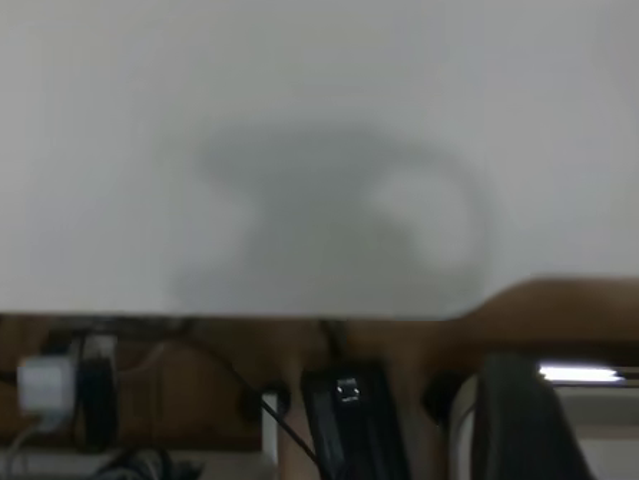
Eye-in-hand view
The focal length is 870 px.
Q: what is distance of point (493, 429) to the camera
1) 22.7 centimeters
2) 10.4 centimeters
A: 2
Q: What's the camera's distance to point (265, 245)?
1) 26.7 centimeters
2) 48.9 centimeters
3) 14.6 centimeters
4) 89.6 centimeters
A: 2
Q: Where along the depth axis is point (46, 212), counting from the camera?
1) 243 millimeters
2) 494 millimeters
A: 2
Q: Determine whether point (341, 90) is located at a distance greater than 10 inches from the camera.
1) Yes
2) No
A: 1
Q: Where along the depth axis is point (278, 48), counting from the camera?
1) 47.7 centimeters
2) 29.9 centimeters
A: 1
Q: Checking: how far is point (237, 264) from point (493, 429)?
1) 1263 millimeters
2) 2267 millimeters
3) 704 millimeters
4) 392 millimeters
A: 4
